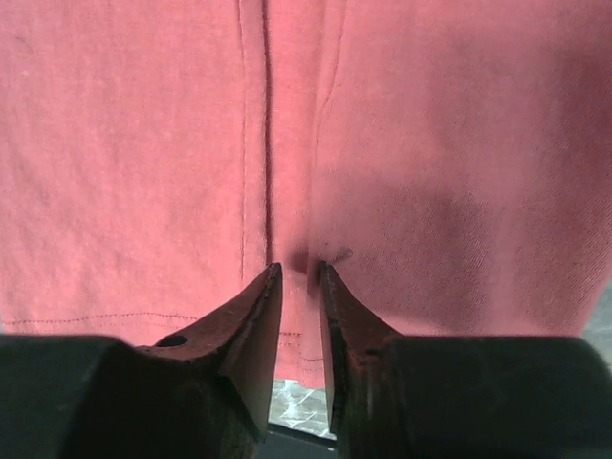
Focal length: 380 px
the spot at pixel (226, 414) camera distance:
70 mm.
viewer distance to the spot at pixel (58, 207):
164 mm.
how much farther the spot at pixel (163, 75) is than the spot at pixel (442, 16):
23 mm.
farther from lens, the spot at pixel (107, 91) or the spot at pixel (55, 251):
The spot at pixel (55, 251).
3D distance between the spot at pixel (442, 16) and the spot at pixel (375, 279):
93 mm.
